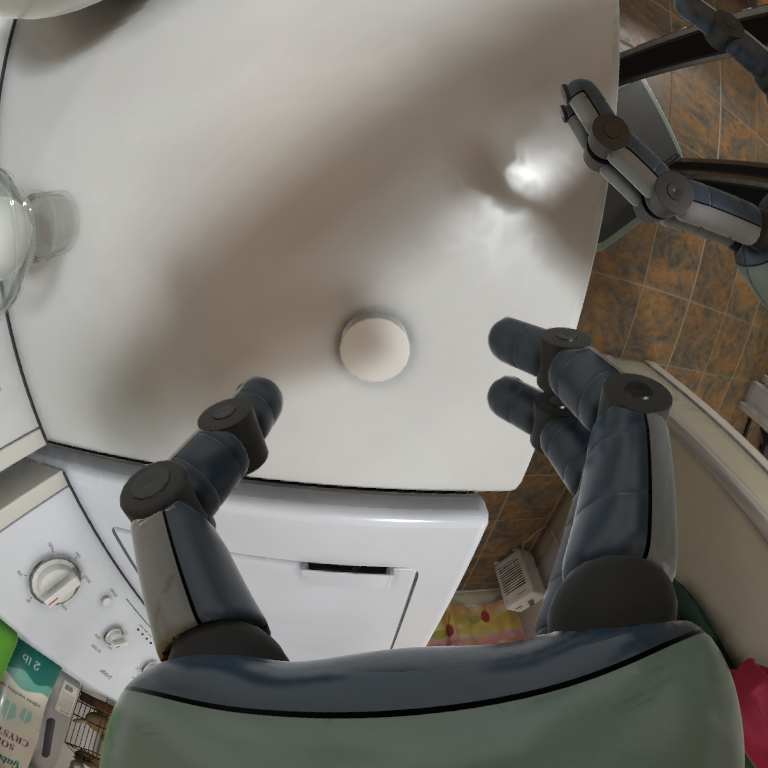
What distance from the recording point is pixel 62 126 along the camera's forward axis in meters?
0.157

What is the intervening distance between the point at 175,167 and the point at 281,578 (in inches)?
17.48

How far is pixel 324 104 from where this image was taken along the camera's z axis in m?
0.181

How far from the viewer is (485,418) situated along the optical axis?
29.5 cm

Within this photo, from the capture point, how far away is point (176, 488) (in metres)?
0.074

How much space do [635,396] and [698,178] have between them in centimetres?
103.0

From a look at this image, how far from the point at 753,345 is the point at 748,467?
123.3 centimetres

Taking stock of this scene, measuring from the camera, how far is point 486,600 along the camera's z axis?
198.2 cm

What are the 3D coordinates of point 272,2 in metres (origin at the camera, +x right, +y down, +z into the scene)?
(-0.073, -0.251, 0.138)

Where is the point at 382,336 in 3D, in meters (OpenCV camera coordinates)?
(-0.001, -0.031, 0.241)

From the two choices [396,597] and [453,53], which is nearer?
[453,53]

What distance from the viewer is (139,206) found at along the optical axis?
0.201 metres

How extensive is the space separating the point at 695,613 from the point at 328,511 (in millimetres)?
981

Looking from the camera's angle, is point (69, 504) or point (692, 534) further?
point (692, 534)

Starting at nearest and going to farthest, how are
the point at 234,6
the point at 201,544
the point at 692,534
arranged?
the point at 201,544
the point at 234,6
the point at 692,534

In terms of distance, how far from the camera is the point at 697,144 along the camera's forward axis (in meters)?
0.846

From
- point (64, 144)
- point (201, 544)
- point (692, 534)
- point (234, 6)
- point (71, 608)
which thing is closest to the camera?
point (201, 544)

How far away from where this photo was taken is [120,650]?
1.369 feet

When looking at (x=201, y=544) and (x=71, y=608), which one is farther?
(x=71, y=608)

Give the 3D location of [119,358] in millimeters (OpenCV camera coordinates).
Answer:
(-227, -22, 257)

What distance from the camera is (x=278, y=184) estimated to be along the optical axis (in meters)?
0.205

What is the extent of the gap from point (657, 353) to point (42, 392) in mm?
1865

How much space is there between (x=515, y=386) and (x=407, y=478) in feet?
0.720
